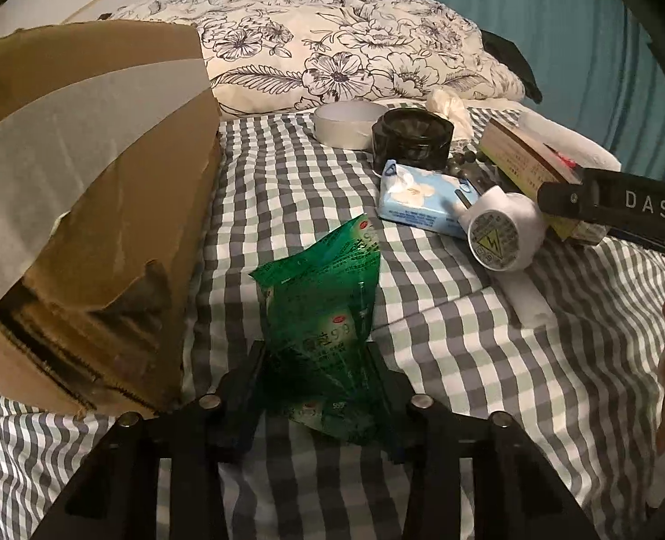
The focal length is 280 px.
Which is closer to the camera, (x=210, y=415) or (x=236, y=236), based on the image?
(x=210, y=415)

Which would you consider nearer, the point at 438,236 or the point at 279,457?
the point at 279,457

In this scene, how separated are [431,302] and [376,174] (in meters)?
0.124

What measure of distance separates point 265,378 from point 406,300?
0.077m

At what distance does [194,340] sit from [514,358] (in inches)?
6.13

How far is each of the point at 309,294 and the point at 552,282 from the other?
0.562ft

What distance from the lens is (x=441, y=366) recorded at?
112 mm

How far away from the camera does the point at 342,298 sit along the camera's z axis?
0.317ft

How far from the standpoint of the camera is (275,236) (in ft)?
0.523

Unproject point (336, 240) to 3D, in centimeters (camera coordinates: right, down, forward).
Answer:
(0.2, -1.1, 10.6)

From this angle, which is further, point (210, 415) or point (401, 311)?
point (401, 311)

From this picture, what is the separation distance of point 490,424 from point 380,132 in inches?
8.40

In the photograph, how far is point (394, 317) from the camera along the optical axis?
0.128 meters

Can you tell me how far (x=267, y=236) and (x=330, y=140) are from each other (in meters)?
0.144

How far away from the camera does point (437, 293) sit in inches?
5.43

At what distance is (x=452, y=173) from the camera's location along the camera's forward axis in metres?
0.213

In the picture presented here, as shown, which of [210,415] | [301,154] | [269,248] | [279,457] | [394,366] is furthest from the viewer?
[301,154]

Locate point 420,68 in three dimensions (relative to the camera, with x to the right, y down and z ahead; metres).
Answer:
(0.138, -0.305, 0.326)

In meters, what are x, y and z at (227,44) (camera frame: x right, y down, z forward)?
(-0.141, -0.319, 0.273)

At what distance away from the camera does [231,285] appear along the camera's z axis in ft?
0.435

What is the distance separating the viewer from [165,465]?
0.070 meters

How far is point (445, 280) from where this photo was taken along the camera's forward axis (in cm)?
14.5

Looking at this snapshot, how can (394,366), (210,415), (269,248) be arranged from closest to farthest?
1. (210,415)
2. (394,366)
3. (269,248)
